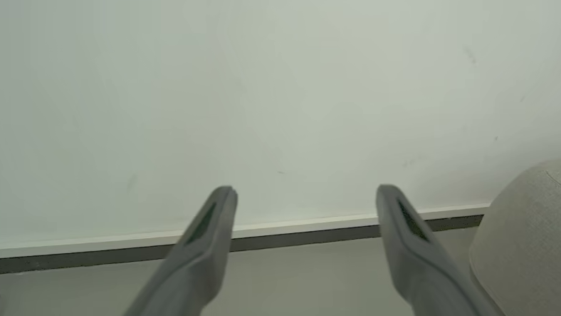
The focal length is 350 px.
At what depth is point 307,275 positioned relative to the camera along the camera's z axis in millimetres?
725

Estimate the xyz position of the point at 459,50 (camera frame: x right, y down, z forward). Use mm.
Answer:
(334, -201, 634)

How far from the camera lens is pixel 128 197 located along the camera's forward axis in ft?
2.196

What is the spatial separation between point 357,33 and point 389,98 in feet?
0.471

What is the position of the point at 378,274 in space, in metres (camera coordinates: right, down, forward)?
(0.211, 0.250, 0.728)

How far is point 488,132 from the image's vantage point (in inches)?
29.06

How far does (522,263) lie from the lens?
49.0 cm

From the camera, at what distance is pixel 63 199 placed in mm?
647

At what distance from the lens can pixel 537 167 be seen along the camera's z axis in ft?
1.722

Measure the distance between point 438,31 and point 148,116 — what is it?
0.527m

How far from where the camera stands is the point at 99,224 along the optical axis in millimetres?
687

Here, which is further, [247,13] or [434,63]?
[434,63]

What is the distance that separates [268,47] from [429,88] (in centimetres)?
32.1

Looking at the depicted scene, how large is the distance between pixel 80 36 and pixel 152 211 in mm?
333

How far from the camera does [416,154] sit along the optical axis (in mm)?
735

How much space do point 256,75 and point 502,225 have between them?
1.550 feet

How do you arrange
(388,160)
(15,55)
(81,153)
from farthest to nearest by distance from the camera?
(388,160), (81,153), (15,55)

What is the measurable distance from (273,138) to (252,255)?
0.278m

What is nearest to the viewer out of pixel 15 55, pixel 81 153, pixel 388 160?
pixel 15 55

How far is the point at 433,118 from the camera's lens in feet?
2.289

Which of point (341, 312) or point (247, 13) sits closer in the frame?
point (247, 13)

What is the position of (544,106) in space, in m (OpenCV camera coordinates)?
(0.582, -0.114, 0.729)

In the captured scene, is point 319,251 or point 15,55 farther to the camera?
point 319,251
